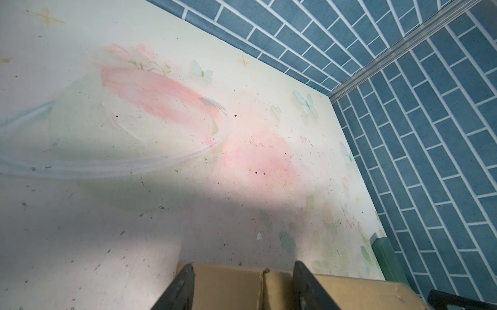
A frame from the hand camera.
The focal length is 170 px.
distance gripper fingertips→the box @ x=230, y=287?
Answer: 0.009 meters
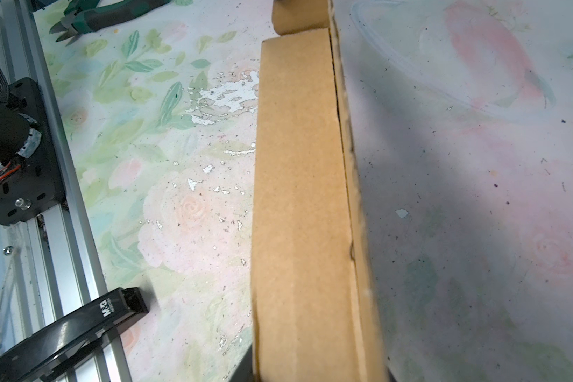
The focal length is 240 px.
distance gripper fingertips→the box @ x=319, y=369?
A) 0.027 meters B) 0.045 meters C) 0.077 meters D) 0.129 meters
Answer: A
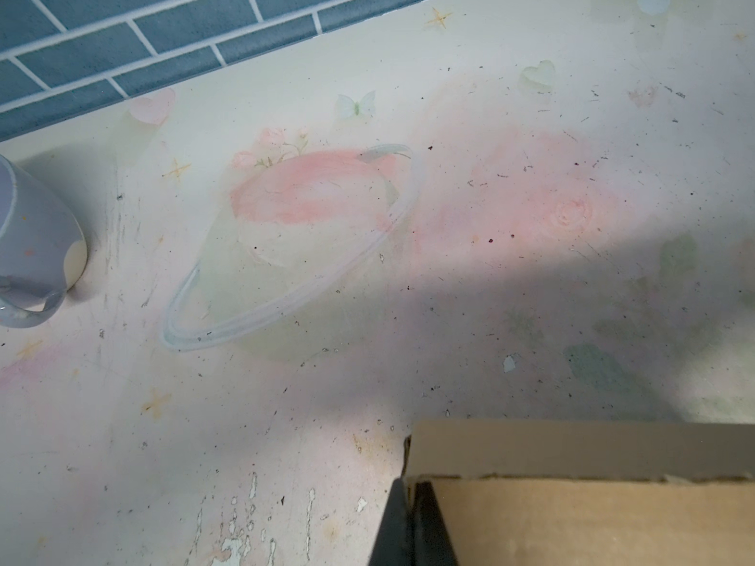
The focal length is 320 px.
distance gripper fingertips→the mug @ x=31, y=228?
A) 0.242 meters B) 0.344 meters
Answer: B
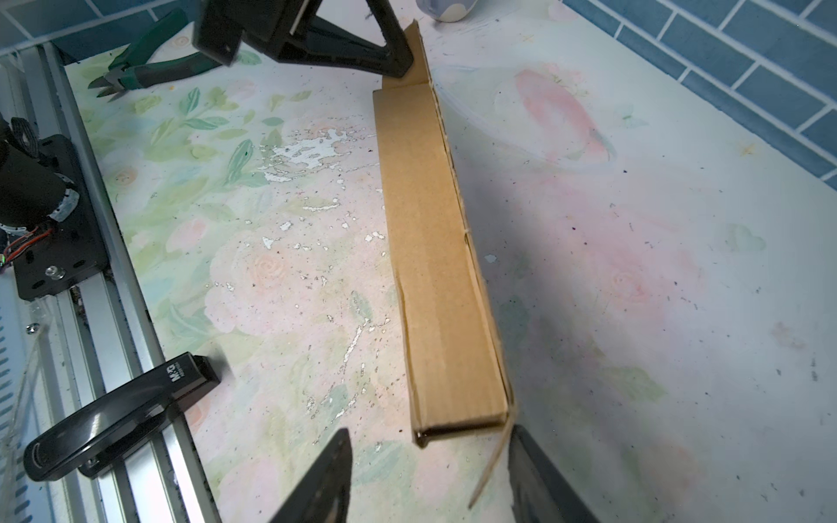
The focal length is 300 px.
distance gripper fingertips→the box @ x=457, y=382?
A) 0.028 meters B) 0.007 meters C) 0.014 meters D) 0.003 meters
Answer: A
